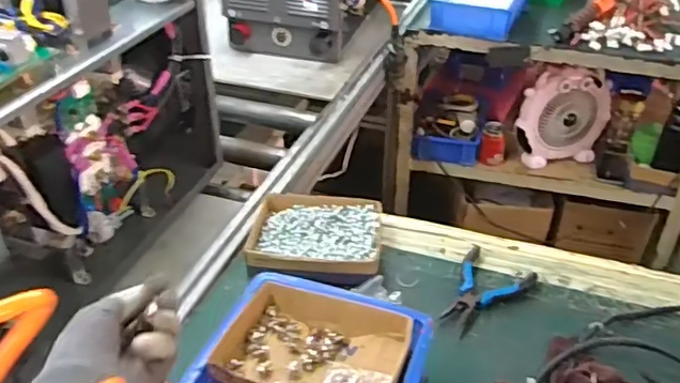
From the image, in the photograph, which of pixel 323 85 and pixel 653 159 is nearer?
pixel 323 85

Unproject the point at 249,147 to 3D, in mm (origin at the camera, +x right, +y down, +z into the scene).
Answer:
(-180, -88, 1226)

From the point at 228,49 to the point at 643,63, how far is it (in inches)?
40.61

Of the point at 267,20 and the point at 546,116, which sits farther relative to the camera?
the point at 546,116

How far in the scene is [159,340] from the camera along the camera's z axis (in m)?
0.462

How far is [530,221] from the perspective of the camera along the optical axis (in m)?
1.961

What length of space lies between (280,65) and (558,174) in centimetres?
91.0

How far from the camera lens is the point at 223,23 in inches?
59.76

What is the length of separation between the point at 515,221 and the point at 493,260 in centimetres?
115.0

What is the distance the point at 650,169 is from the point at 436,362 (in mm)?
1261

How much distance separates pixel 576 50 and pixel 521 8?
239 mm

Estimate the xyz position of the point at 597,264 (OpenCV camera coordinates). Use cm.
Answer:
(36.0, 10.3, 86.3)

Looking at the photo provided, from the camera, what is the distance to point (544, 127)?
1.811m

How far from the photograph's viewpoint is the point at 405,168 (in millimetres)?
1945

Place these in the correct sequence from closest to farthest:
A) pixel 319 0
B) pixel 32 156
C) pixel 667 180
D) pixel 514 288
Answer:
pixel 32 156, pixel 514 288, pixel 319 0, pixel 667 180

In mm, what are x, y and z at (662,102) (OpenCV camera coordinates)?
(1153, -319, 2203)

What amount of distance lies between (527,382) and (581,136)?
4.333ft

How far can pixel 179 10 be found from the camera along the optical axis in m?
0.876

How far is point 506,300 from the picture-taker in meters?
0.801

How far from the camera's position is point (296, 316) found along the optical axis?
2.269 feet

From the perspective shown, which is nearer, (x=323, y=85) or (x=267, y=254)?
(x=267, y=254)

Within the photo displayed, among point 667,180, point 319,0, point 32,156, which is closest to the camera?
point 32,156

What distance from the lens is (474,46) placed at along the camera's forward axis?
1.625m
